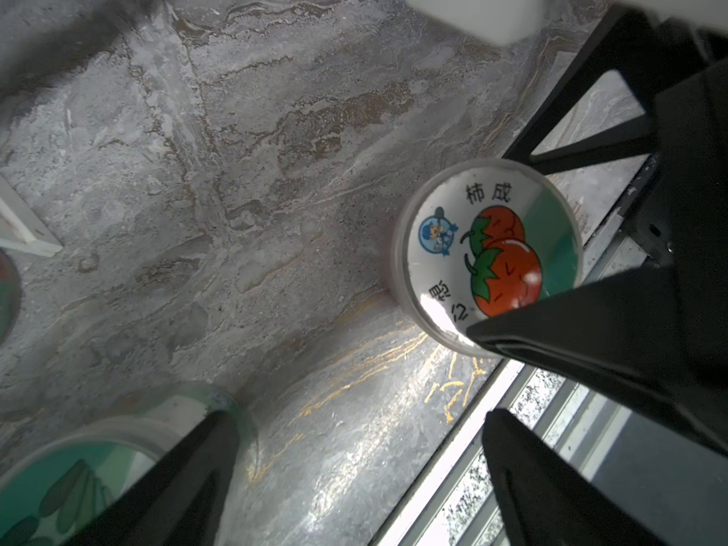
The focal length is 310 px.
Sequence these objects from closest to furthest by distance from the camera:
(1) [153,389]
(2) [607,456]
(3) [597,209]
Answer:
(1) [153,389], (2) [607,456], (3) [597,209]

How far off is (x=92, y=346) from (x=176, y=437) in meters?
0.12

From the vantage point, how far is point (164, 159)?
212mm

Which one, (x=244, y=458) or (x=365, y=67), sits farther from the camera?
(x=365, y=67)

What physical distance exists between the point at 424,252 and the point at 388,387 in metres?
0.11

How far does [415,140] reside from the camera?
0.768 ft

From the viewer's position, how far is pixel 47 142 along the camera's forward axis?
20.4 cm

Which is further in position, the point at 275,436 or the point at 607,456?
the point at 607,456

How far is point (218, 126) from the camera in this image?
0.22 meters

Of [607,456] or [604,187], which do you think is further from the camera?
[604,187]

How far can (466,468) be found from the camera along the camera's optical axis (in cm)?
21.0

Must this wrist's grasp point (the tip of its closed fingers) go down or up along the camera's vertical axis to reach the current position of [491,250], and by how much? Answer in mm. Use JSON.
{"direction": "up", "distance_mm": 55}

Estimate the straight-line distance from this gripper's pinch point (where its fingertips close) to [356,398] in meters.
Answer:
0.12

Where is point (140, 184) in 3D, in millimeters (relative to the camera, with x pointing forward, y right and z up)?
(208, -156, 58)

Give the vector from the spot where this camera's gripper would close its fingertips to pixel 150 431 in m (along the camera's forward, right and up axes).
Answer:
(0.025, -0.083, -0.013)

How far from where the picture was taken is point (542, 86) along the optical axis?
25.2 centimetres

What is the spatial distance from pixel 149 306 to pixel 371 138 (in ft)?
0.63

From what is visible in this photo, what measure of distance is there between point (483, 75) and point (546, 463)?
267 mm

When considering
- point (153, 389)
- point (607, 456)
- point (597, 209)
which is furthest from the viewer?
point (597, 209)

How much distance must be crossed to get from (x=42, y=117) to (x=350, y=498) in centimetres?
31.9

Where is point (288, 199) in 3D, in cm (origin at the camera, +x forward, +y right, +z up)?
(21.8, -5.5, 5.0)

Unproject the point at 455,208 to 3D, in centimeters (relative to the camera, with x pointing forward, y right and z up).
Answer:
(14.0, 4.2, 2.9)

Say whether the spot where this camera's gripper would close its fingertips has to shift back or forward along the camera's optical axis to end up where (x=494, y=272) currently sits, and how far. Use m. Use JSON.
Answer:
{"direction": "forward", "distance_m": 0.042}

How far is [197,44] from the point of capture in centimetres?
22.4

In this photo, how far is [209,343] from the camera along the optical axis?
202mm

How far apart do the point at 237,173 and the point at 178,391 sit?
0.466 ft

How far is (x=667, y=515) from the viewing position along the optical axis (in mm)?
220
